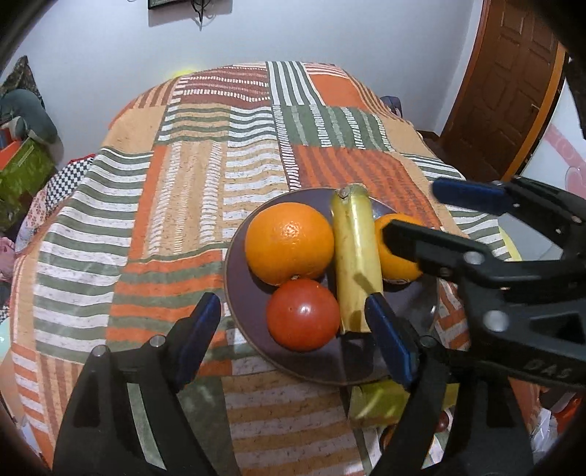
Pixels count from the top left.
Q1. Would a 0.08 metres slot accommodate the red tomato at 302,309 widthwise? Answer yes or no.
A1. Yes.

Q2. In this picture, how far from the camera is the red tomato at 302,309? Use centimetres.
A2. Close to 13.5 centimetres.

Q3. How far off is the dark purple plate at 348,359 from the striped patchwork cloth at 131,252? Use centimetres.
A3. I'd say 23.7 centimetres.

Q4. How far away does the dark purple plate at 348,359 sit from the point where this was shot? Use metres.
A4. Its depth is about 0.148 metres.

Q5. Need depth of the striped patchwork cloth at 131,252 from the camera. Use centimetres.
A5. 19.8 centimetres.

